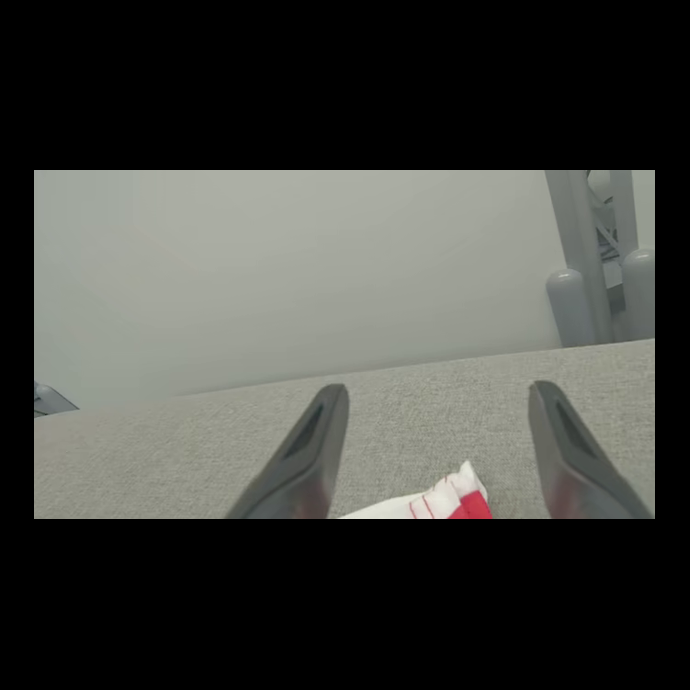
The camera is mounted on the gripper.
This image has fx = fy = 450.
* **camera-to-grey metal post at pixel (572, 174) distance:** 14.8 inches
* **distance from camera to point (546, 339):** 19.7 inches
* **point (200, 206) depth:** 22.8 inches
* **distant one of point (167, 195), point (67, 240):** point (67, 240)
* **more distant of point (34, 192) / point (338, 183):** point (34, 192)
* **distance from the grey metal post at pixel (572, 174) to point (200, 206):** 16.4 inches
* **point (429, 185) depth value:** 17.3 inches
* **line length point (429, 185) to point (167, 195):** 12.7 inches
